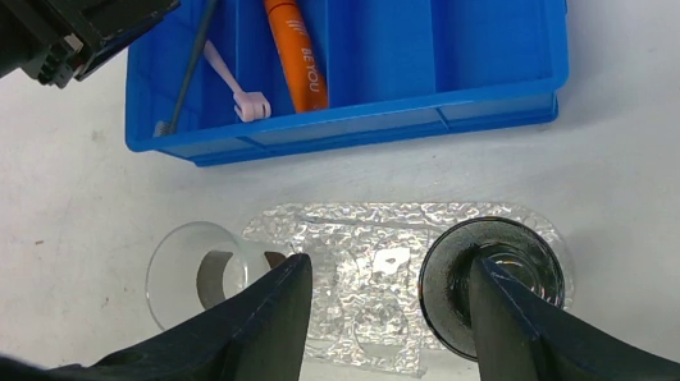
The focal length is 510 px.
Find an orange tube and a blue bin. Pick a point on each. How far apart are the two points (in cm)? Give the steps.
Orange tube: at (302, 72), depth ≈ 42.9 cm
Blue bin: at (436, 14), depth ≈ 39.7 cm
Offset in the image plane ≈ 11.7 cm
Depth offset = 42.9 − 39.7 = 3.2 cm
Distance = √(offset in the image plane² + depth offset²) = √(11.7² + 3.2²) = 12.1 cm
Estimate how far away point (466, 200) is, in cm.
41.0
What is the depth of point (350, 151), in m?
0.445
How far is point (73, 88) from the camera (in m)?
0.548
